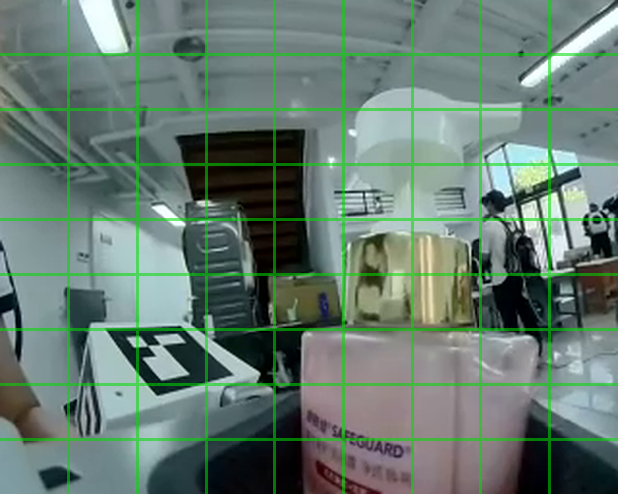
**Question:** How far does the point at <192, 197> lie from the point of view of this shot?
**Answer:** Maybe 3.30 metres.

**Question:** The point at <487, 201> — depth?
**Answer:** Roughly 2.23 metres from the viewpoint.

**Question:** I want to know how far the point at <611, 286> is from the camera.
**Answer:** 2.47 metres from the camera.

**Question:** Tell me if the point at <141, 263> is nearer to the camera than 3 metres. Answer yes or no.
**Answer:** no

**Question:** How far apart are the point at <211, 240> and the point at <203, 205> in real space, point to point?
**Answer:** It comes to 0.31 metres.

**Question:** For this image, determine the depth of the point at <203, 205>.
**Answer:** I'd say 2.64 metres.

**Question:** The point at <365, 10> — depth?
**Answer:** 1.63 metres, roughly.

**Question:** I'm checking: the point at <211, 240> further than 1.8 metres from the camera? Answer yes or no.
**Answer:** yes

